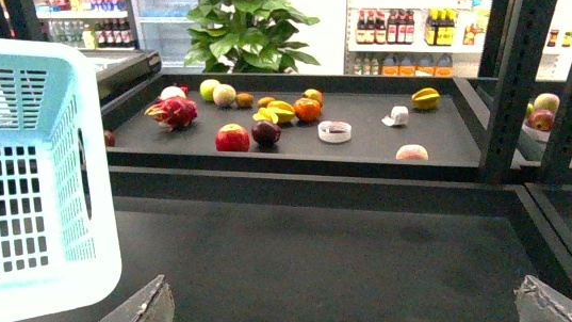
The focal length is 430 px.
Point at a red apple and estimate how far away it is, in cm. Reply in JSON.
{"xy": [231, 137], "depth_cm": 114.0}
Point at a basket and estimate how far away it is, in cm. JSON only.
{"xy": [39, 244], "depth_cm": 55.8}
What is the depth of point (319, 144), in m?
1.234
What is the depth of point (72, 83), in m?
0.453
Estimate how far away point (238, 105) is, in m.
1.510
